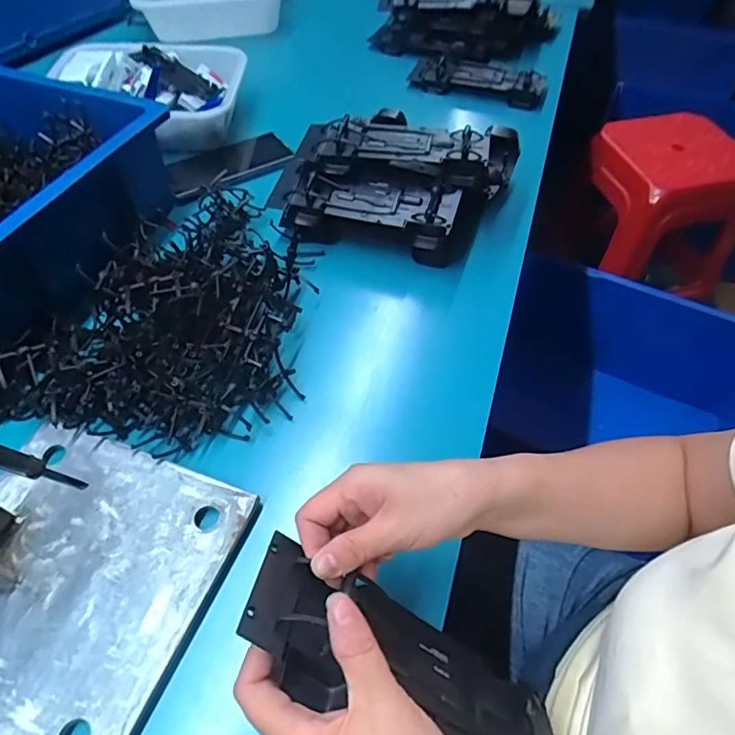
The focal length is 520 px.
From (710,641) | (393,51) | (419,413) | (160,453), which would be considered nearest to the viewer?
(710,641)

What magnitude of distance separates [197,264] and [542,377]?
114.1cm

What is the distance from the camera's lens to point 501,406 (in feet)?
4.938

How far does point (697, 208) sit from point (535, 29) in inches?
20.59

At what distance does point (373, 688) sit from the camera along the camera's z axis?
22.2 centimetres

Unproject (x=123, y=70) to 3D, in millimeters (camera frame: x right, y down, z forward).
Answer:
(-301, -365, 643)

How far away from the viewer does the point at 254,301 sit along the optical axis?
45.1 cm

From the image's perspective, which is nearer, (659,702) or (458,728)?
(659,702)

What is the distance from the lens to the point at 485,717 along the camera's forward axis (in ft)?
0.894

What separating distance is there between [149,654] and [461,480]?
21.9cm

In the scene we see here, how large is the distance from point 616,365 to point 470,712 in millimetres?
1195

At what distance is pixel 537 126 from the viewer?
0.740 metres

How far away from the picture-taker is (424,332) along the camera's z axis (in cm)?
51.2

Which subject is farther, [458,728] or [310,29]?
[310,29]

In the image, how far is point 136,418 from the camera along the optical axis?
0.427 meters

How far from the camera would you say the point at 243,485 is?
39.6cm

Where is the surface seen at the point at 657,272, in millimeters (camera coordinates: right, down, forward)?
(777, -254, 1398)

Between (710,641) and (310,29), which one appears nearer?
(710,641)

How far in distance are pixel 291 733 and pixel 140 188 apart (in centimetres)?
48.2

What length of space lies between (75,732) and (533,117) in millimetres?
802

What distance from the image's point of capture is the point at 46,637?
32.6 centimetres

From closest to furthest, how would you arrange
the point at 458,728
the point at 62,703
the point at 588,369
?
1. the point at 458,728
2. the point at 62,703
3. the point at 588,369

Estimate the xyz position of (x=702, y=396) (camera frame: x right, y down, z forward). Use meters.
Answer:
(0.812, 0.071, 1.266)
